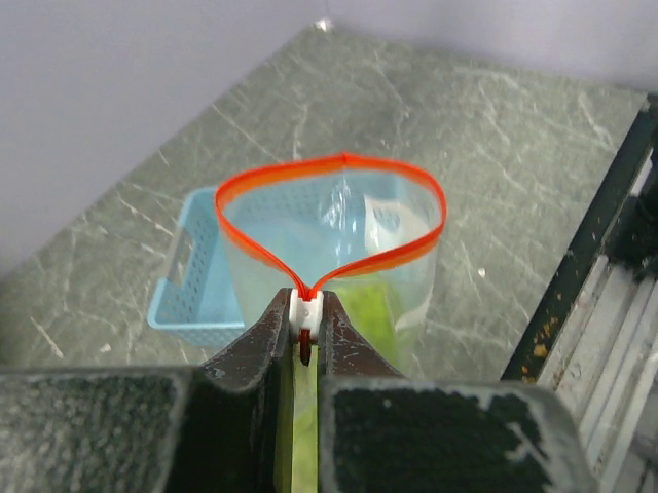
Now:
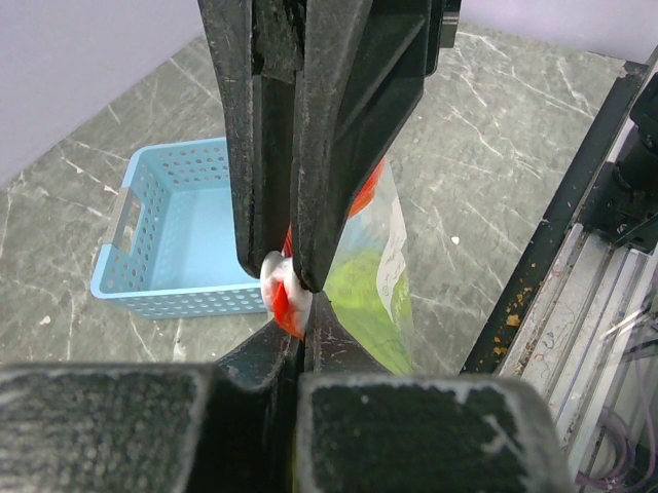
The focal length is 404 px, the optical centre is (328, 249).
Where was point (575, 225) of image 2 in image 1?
[600, 257]
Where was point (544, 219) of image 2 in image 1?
[569, 251]
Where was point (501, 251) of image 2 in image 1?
[526, 283]
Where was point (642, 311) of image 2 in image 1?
out of view
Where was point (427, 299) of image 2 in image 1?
[455, 330]
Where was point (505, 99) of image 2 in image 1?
[528, 135]
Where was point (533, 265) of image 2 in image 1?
[559, 296]
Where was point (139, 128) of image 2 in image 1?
[186, 171]
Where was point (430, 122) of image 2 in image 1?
[455, 159]
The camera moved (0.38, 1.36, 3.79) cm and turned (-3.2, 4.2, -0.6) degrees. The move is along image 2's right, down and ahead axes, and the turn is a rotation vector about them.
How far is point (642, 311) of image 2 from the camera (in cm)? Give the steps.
In image 1: out of view, so can't triangulate
Depth ~ 40.3 cm
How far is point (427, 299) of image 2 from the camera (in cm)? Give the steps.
In image 1: (455, 330)
Lens distortion: small
With the camera's turn undone = (455, 330) rotated by (3.2, -4.2, 0.6) degrees = (421, 307)
Disparity in y = 307 - 299 = 8 px, too small to triangulate
Depth ~ 43.9 cm
